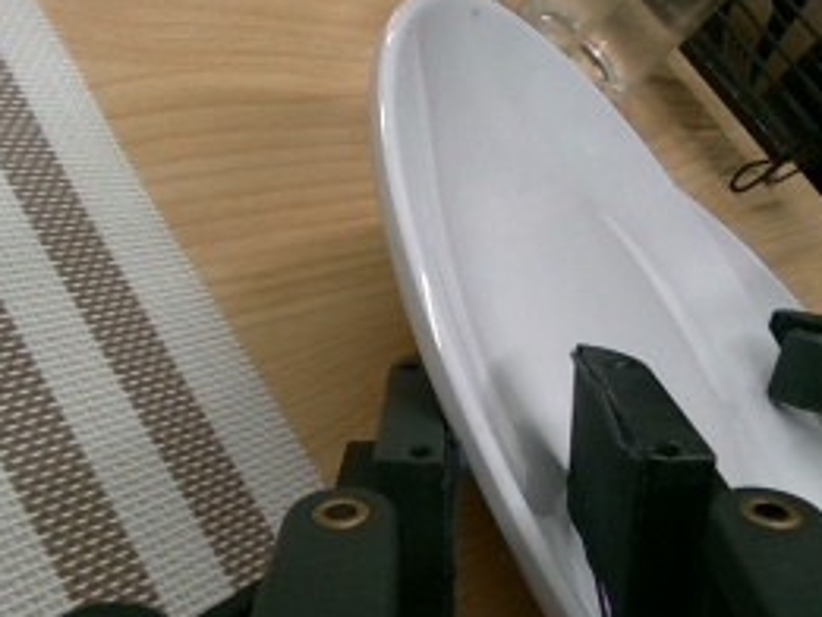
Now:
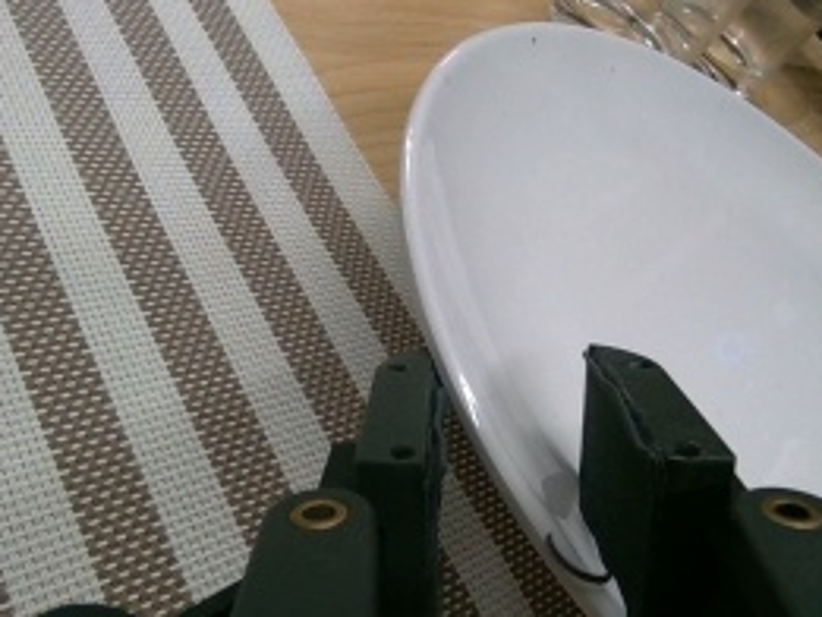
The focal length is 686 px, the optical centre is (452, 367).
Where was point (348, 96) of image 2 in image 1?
[133, 116]
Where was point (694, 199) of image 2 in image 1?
[545, 236]
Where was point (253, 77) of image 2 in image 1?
out of view
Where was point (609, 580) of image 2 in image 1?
on the gripper
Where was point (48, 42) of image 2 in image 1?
out of view
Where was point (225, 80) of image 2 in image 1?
out of view
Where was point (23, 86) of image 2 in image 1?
out of view
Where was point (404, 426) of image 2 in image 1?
on the gripper
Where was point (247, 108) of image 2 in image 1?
out of view
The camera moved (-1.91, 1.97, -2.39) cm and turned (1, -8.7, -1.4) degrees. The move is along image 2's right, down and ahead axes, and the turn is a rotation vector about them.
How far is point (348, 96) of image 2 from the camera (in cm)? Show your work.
In image 1: (133, 116)
Lens distortion: small
With the camera's turn undone = (133, 116) rotated by (-1, 8.7, 1.4) degrees = (259, 137)
Shift in x = 259 - 348 = -89 px
Pixels from centre = 259 - 452 = -193 px
Depth = (focal length × move right - pixels from centre × move ahead) / shift = (686 × (-1.91) - (-193) × (-2.39)) / (-89) = (-1310.26 - 461.27) / (-89) = -1771.53 / (-89) = 19.9 cm
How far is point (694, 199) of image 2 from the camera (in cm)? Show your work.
In image 1: (545, 236)
Lens distortion: small
With the camera's turn undone = (545, 236) rotated by (-1, 8.7, 1.4) degrees = (657, 248)
Shift in y = 248 - 199 = 49 px
Pixels from centre = 248 - 367 = -119 px
Depth = (focal length × move down - pixels from centre × move ahead) / shift = (686 × 1.97 - (-119) × (-2.39)) / 49 = (1351.42 - 284.41) / 49 = 1067.01 / 49 = 21.8 cm
